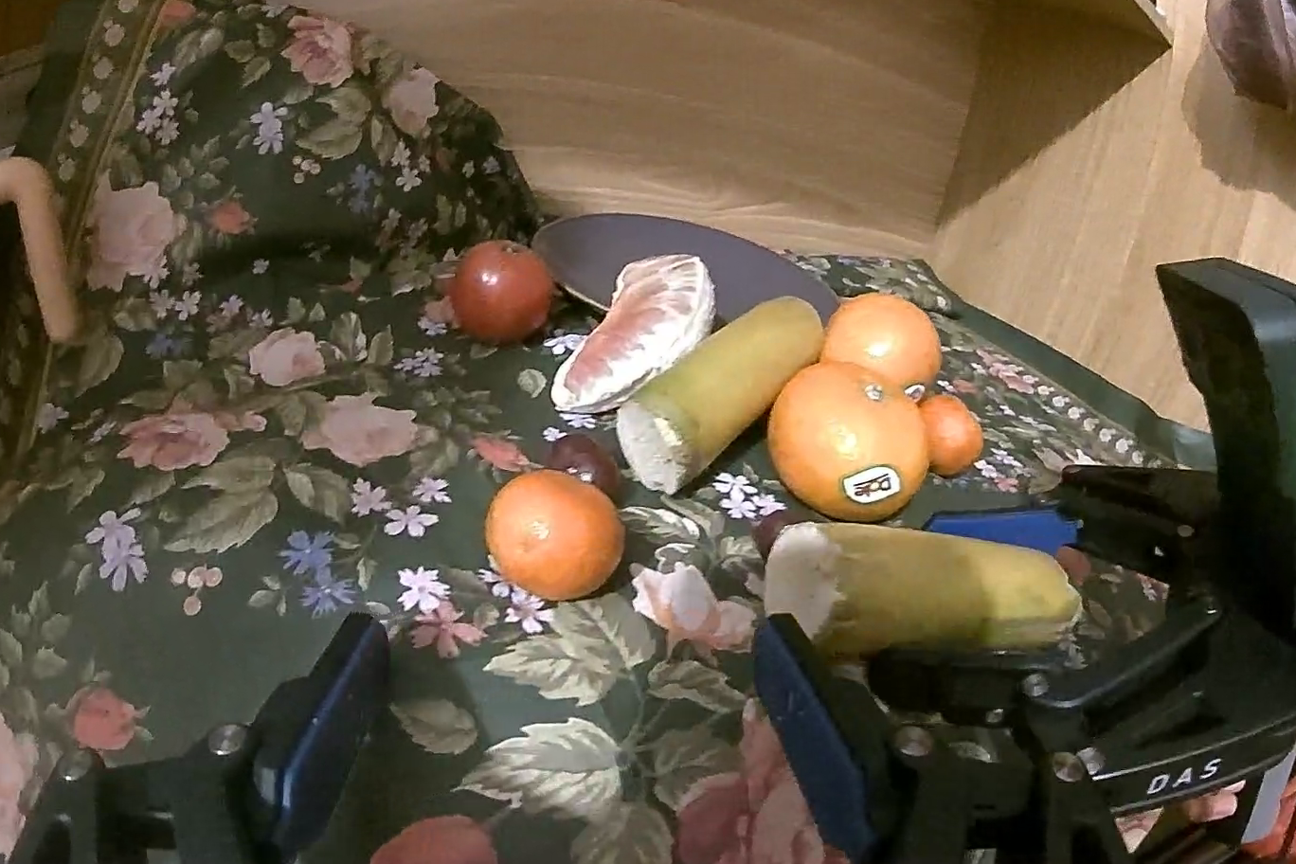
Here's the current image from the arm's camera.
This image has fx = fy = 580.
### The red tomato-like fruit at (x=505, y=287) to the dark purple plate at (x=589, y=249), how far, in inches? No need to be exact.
Around 5 in, point to point.

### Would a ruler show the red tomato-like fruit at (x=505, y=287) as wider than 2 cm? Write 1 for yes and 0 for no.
1

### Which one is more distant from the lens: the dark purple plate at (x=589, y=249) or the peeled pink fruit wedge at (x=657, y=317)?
Farther: the dark purple plate

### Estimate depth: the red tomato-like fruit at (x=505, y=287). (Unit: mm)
240 mm, roughly.

